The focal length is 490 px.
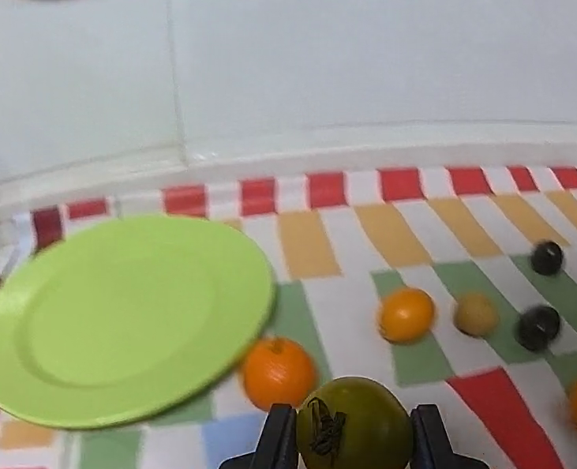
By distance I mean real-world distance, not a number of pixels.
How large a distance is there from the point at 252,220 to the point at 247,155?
0.07 metres

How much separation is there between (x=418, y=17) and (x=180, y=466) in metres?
0.42

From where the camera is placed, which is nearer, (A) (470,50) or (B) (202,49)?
(B) (202,49)

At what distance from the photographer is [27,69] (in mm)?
382

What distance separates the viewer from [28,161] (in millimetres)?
424

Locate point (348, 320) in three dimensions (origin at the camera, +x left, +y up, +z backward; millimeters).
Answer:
(-38, -56, -308)

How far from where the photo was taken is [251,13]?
397mm

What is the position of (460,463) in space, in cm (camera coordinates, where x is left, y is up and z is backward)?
(-3.6, -4.8, -8.9)

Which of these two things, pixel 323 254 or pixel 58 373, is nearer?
pixel 58 373

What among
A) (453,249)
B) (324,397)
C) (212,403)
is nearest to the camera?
(324,397)

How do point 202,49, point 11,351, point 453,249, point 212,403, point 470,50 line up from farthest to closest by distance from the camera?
1. point 470,50
2. point 202,49
3. point 453,249
4. point 11,351
5. point 212,403

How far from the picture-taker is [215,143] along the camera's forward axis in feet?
1.49

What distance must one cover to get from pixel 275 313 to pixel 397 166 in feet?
0.75

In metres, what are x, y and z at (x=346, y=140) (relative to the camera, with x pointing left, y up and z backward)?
(-0.055, 0.092, -0.470)

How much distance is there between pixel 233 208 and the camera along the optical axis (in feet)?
1.47

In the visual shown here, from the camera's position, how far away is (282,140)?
1.514 feet

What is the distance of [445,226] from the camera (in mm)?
408

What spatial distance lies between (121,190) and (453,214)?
0.31 metres

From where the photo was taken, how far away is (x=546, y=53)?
44.9 cm

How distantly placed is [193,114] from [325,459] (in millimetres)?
383

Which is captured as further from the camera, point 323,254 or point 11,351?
point 323,254

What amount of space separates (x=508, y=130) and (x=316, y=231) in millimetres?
255

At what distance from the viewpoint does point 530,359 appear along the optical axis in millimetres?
262
